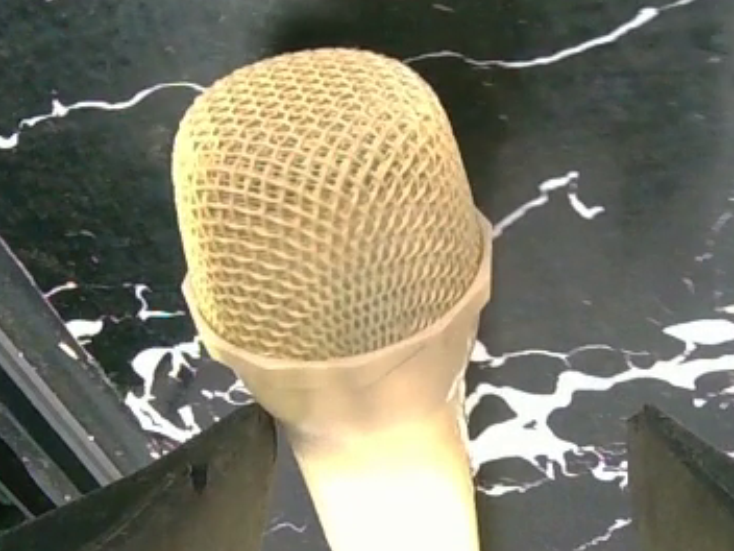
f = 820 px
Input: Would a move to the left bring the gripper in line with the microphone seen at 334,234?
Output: Yes.
